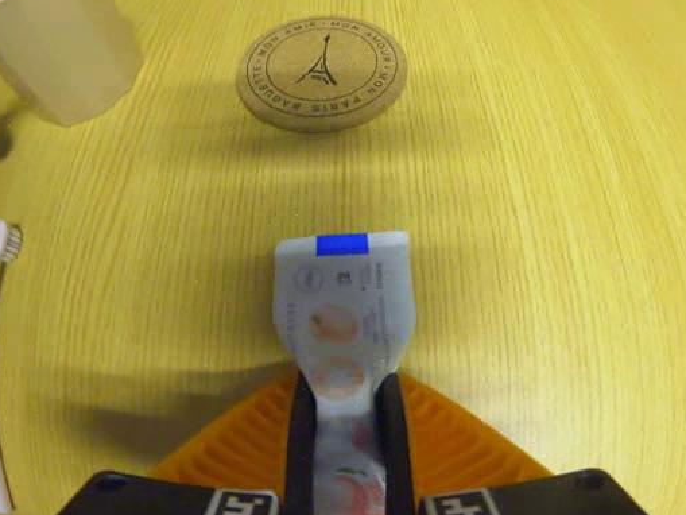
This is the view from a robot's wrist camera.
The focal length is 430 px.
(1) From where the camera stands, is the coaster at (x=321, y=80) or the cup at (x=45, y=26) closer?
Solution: cup
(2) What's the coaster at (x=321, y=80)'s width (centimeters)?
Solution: 9.3
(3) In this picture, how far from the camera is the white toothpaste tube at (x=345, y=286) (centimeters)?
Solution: 14.0
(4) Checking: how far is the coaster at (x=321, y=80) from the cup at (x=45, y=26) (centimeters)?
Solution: 14.8
